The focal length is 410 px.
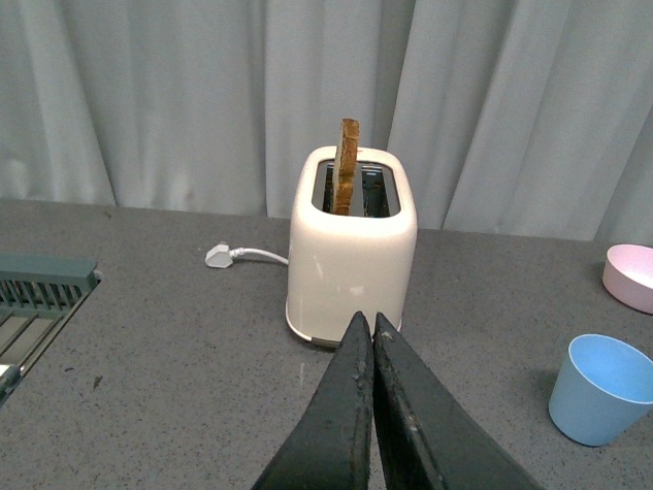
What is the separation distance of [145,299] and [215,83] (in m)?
0.329

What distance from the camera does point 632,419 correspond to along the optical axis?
0.349 m

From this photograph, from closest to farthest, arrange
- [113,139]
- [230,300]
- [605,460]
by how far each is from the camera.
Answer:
[605,460] < [230,300] < [113,139]

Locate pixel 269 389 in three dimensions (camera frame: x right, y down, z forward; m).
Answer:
(-0.058, 0.148, 0.420)

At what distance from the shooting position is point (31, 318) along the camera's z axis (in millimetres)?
558

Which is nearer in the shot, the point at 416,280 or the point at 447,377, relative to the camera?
the point at 447,377

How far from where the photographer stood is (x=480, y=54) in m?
0.579

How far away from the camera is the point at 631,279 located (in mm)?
551

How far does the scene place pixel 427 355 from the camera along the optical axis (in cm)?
47.2

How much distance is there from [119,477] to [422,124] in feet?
1.847

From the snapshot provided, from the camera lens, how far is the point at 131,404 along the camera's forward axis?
0.396 m

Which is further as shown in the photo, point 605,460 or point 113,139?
point 113,139

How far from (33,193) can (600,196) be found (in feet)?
3.221

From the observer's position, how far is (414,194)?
68.9 cm

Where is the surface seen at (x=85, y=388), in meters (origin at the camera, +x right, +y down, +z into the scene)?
(-0.243, 0.144, 0.408)

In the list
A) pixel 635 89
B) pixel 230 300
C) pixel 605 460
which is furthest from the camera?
pixel 635 89

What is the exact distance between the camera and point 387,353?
0.082 meters

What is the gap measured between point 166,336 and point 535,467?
0.402m

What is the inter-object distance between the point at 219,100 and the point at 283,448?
2.091 ft

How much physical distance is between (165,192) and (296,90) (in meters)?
0.299

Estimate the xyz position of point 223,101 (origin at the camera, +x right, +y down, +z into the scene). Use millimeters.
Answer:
(-157, -218, 627)

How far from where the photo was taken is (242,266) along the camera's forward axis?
59.6 centimetres

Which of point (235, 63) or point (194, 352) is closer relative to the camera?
point (194, 352)
